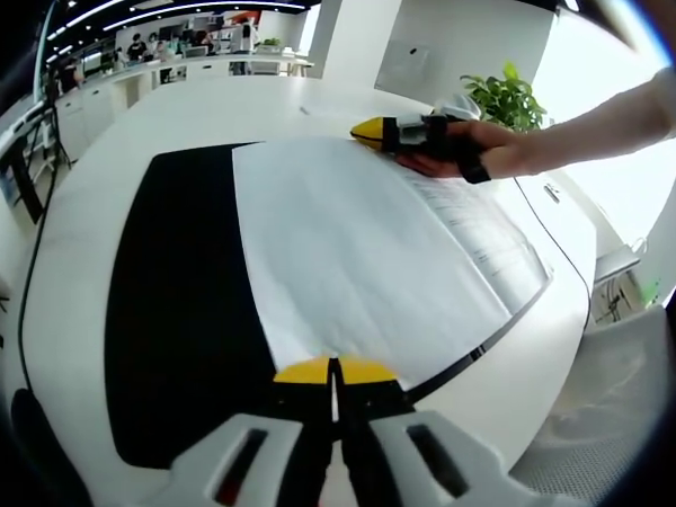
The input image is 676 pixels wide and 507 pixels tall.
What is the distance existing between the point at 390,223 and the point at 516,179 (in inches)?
24.48

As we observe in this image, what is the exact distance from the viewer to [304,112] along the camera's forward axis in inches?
16.20

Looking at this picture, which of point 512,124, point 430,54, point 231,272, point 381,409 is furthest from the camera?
point 430,54

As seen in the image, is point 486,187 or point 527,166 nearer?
point 527,166

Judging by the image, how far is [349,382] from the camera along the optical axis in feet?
0.280

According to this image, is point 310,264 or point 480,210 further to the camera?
point 480,210

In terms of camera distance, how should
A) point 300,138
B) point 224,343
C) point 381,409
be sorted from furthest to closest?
point 300,138
point 224,343
point 381,409

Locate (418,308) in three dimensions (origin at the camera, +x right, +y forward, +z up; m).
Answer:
(0.057, 0.158, -0.039)

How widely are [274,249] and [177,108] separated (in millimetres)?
464

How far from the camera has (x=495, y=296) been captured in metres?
0.178

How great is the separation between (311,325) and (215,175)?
0.184 meters

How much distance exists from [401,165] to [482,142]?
11.6 centimetres

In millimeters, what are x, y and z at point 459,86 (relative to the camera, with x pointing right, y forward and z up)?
(1410, 1968, 1908)

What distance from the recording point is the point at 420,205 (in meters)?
0.239

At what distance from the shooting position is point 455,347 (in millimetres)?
142

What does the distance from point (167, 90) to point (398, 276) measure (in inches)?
33.49

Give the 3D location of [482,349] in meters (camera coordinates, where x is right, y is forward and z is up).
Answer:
(0.111, 0.147, -0.074)

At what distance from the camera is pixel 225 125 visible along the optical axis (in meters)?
0.306

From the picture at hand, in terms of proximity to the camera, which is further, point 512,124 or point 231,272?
point 512,124

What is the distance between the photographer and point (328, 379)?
0.292ft

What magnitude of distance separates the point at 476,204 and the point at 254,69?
167.77 inches

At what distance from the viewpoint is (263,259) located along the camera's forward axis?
15.9cm

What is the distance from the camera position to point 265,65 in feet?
9.475
